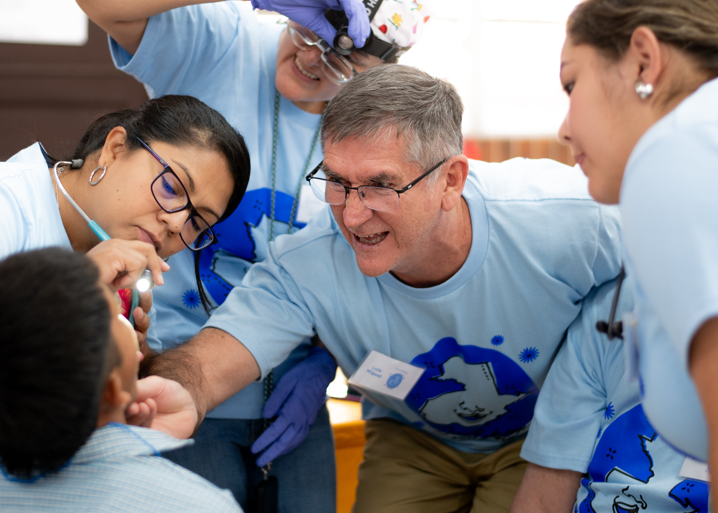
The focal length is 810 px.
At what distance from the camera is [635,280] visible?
0.93m

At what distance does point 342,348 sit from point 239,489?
394 mm

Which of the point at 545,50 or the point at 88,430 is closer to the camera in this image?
the point at 88,430

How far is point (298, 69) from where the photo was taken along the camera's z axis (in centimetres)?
190

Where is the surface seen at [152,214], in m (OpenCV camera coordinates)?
(-0.38, -0.08, 1.48)

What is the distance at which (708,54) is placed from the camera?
1.00 metres

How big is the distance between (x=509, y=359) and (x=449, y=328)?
0.51ft

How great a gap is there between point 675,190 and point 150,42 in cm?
133

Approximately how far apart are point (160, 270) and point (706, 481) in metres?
0.98

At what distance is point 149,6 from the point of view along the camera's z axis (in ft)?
5.57

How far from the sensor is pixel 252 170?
75.6 inches

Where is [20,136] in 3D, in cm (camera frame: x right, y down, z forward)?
(-153, -54, 360)

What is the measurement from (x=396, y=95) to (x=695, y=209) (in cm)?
92

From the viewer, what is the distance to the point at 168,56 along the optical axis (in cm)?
186

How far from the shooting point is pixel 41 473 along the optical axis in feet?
3.28

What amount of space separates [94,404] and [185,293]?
3.12ft

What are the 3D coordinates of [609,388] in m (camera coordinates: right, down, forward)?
(0.49, 0.26, 1.61)

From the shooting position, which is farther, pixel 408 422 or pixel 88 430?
pixel 408 422

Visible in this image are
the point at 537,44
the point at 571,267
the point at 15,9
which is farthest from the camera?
the point at 537,44

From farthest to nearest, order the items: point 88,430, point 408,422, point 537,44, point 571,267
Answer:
1. point 537,44
2. point 408,422
3. point 571,267
4. point 88,430

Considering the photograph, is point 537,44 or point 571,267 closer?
point 571,267

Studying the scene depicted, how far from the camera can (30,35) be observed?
352 centimetres

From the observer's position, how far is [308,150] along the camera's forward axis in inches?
78.2
